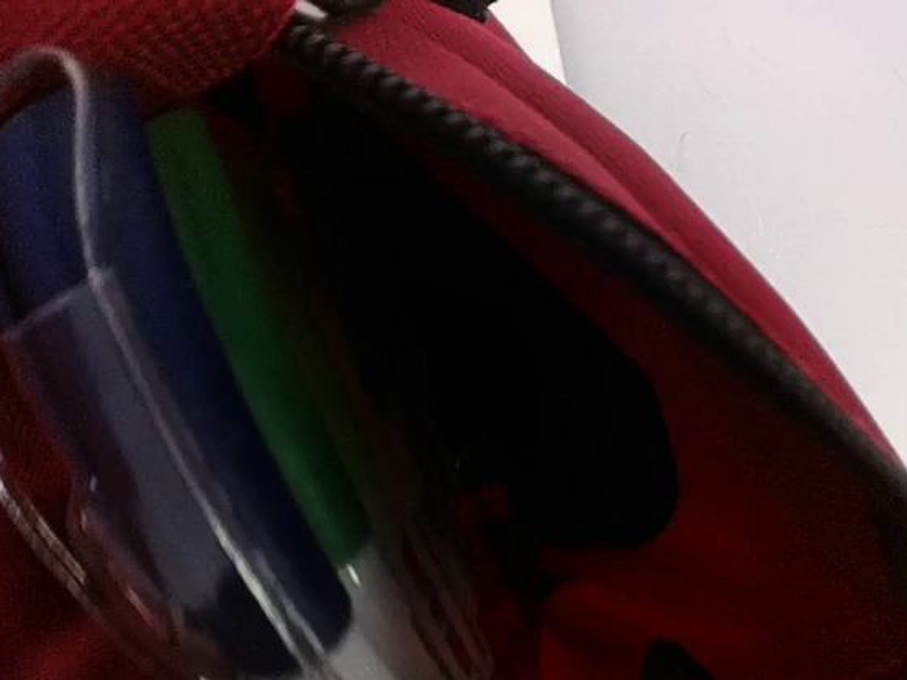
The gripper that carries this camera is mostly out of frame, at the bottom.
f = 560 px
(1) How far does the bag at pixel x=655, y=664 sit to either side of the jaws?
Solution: right 2.9 centimeters
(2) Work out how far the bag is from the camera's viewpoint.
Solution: about 8.8 centimeters
